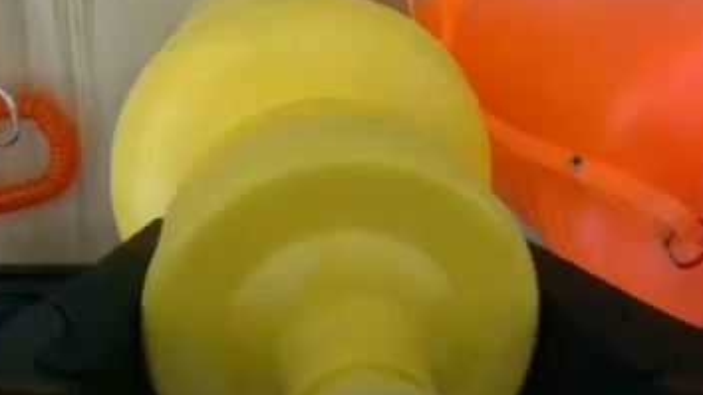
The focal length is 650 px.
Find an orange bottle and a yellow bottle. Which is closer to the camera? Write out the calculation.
Orange bottle: at (686, 100), depth ≈ 11.8 cm
Yellow bottle: at (342, 294), depth ≈ 6.7 cm
Compare the depths: 6.7 < 11.8
Closer: yellow bottle
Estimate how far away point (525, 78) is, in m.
0.150
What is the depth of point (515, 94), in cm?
15.0
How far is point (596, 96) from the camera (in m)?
0.128
